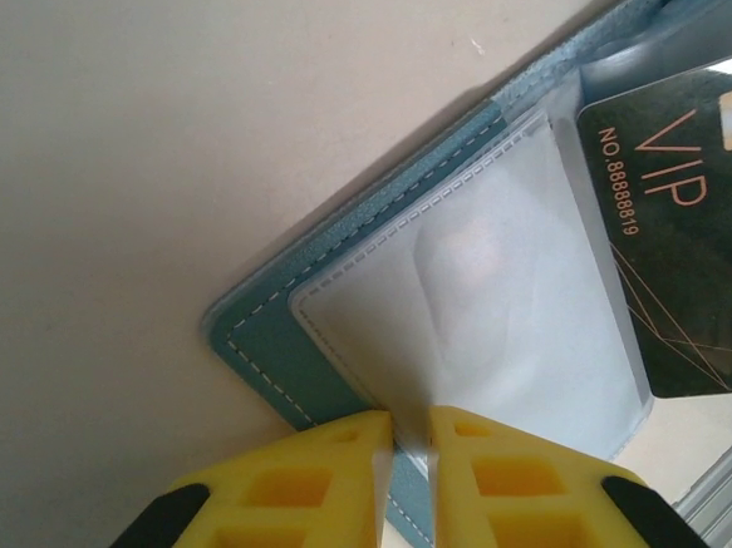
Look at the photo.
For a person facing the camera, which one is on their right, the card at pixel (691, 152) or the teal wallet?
the teal wallet
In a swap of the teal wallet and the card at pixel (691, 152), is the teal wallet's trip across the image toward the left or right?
right
